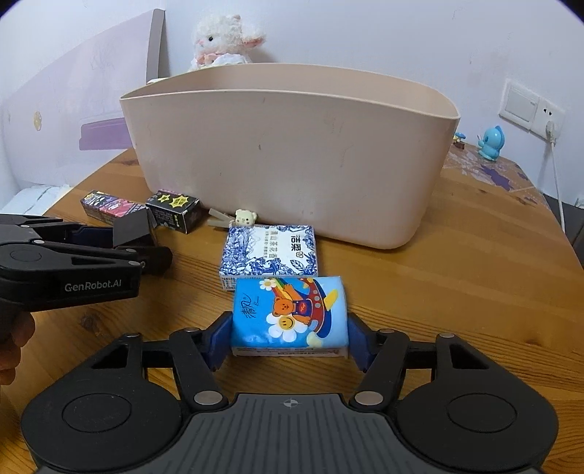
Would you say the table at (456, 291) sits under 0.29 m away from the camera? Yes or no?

Yes.

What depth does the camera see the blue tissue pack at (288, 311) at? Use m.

0.13

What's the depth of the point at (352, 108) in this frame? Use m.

0.13

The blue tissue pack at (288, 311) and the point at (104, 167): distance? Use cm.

40

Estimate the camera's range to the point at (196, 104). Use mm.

155

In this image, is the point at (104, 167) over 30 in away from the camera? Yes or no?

No.

